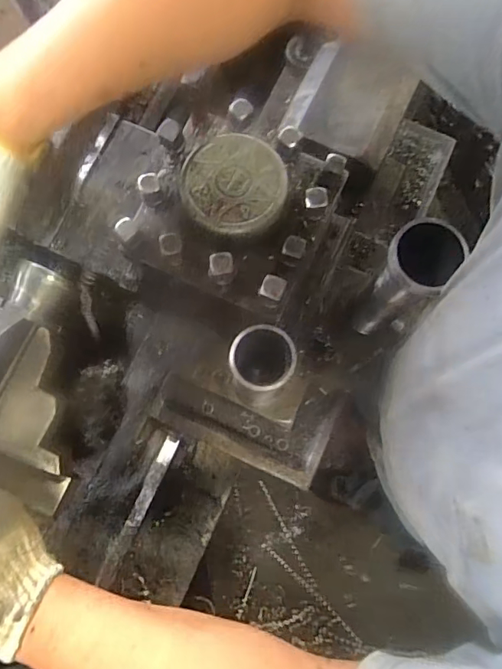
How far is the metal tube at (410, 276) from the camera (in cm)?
43.0
